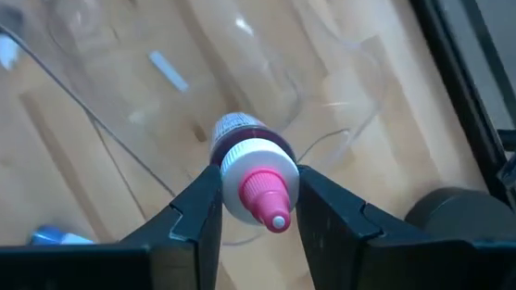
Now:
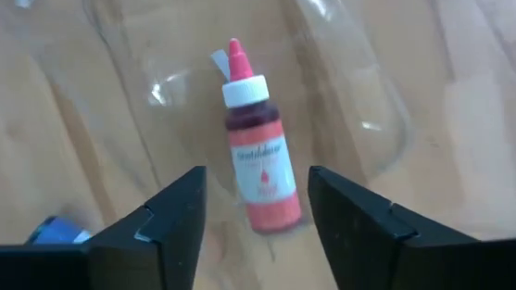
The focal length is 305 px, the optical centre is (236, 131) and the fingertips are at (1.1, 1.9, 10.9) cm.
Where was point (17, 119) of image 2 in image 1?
[8, 152]
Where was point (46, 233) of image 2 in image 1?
[40, 237]
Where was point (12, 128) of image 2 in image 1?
[5, 159]
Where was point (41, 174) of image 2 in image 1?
[32, 192]
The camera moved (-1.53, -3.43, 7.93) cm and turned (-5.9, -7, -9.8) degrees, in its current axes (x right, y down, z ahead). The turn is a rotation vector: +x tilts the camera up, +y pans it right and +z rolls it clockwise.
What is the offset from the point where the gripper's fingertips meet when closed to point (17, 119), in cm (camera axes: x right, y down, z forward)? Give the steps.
In image 1: (8, 152)
Lens distortion: small
Corrected for the turn = (8, 152) rotated by (5.9, 7, 9.8) degrees = (63, 87)
Shift in x = 63 - 17 = 46 px
Pixels from centre = 63 - 236 = -173 px
Depth = (focal length × move right - pixels from centre × move ahead) / shift = (305 × (-1.53) - (-173) × 7.93) / 46 = (-466.65 - (-1371.89)) / 46 = 905.24 / 46 = 19.7 cm
Right of the camera ≈ -14.4 cm
Down from the camera ≈ -0.8 cm
Offset = (right, down, depth) - fingertips = (-14.4, -0.8, 19.7) - (1.1, 1.9, 10.9) = (-15.5, -2.7, 8.8) cm
Would closing now pinch that exact spot? no
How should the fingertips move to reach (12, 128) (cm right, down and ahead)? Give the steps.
In image 1: (5, 159)
Lens distortion: small
Corrected for the turn = (5, 159) rotated by (5.9, 7, 9.8) degrees = (60, 93)
Shift in x = 60 - 12 = 48 px
Pixels from centre = 60 - 236 = -176 px
Depth = (focal length × move right - pixels from centre × move ahead) / shift = (305 × (-1.53) - (-176) × 7.93) / 48 = (-466.65 - (-1395.68)) / 48 = 929.03 / 48 = 19.4 cm
Right of the camera ≈ -14.5 cm
Down from the camera ≈ -0.2 cm
Offset = (right, down, depth) - fingertips = (-14.5, -0.2, 19.4) - (1.1, 1.9, 10.9) = (-15.6, -2.1, 8.5) cm
Would closing now pinch that exact spot? no
